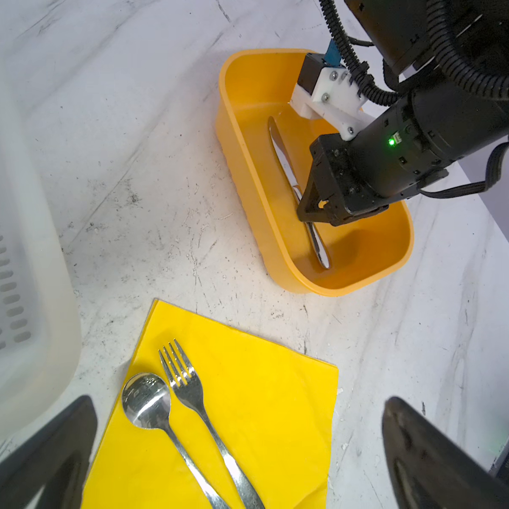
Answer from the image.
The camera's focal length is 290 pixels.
Going to the spoon located at (146, 395) and then back again, does the gripper move rightward first, in the camera's view?
no

Would the centre of the photo get closer to the orange tub located at (370, 246) if the orange tub located at (370, 246) were nudged slightly leftward?
yes

